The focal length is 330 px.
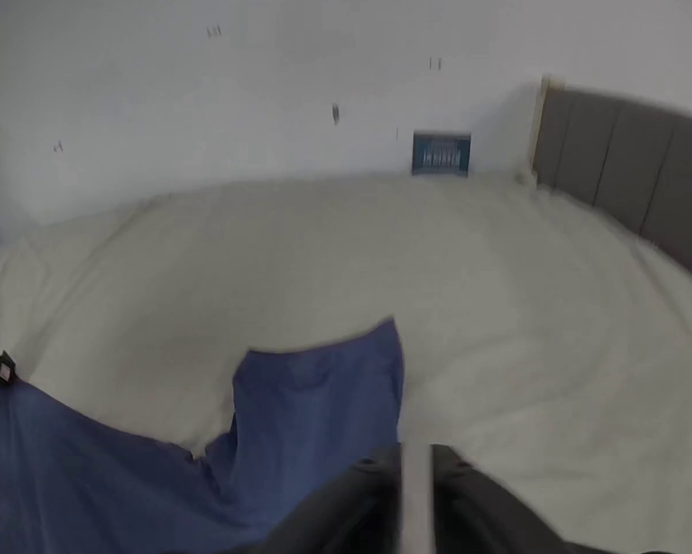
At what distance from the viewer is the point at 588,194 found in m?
0.58

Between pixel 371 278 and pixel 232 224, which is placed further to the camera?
pixel 232 224

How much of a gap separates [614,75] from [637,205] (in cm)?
74.8

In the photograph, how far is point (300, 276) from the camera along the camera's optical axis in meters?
0.44

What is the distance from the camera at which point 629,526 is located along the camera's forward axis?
12.5 centimetres

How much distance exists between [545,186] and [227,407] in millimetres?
867

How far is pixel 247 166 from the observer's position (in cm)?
93.5

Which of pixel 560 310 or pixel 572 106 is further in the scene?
pixel 572 106

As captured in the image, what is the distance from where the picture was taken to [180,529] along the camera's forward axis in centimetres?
16.8

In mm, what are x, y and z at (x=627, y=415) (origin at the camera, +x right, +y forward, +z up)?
(248, 199, -122)

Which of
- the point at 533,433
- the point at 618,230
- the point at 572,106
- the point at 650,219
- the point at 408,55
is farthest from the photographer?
the point at 408,55

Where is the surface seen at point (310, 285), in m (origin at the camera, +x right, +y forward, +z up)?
(-0.045, 0.419, -0.011)

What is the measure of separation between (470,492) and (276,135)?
0.98 m

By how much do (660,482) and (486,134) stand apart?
0.99 m

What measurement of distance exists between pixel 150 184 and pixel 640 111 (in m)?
1.28

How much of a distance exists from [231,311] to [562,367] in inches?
14.68

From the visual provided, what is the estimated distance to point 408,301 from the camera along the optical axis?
37.4 centimetres

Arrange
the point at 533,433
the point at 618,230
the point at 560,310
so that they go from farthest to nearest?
1. the point at 618,230
2. the point at 560,310
3. the point at 533,433

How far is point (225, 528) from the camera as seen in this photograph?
175mm

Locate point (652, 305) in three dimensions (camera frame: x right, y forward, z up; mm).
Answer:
(399, 300, -28)

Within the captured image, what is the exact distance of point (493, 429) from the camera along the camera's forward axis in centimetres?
22.4

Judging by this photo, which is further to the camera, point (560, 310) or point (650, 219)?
point (650, 219)

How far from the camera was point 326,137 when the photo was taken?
903mm
